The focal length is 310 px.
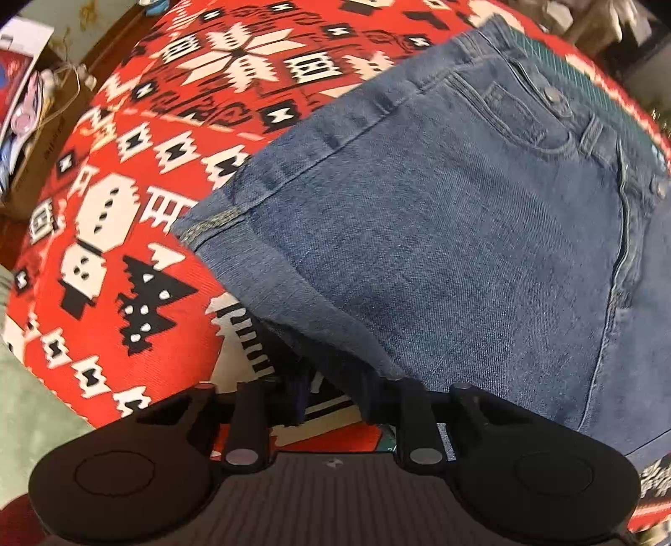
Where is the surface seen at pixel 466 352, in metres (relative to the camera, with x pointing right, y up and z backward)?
(0.074, -0.033, -0.162)

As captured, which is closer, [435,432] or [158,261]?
[435,432]

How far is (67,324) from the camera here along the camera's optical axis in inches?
6.25

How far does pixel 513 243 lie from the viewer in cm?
16.6

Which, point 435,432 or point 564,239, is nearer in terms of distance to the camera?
point 435,432

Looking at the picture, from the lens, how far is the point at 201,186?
17.2 centimetres

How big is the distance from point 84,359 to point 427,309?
0.733ft

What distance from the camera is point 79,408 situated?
0.506ft

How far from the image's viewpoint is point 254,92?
18.0 centimetres

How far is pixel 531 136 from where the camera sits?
6.88 inches

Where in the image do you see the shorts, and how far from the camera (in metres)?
[461,234], 0.165 metres

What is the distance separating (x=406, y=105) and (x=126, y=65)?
9.87 inches

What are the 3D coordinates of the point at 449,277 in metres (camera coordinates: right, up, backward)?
(0.062, 0.009, -0.163)

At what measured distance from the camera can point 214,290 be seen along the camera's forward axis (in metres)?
0.167

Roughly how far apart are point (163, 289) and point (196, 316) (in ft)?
0.091

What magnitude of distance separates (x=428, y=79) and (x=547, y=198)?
11.4cm

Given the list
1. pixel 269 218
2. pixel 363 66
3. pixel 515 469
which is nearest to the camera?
pixel 515 469

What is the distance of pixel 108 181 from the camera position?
0.169 m

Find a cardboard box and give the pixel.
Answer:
(37, 139)
